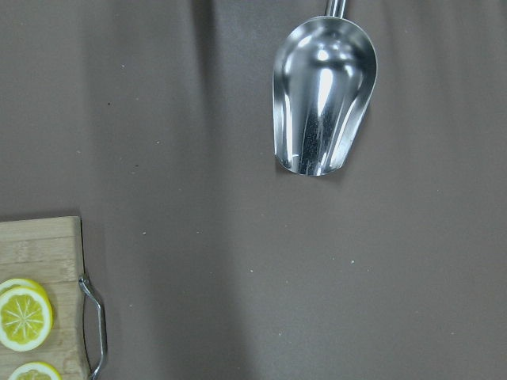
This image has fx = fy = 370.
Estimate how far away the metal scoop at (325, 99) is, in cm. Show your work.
Real size ≈ 14.7 cm
Edge pixels: (325, 16), (325, 173)
Apparent size = 173 - 16 = 157 px
Distance = focal length · real size / apparent size = 370 · 14.7 / 157 = 34.6 cm
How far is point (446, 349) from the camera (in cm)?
36.5
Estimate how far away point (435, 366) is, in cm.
36.5
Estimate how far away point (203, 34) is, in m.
0.393
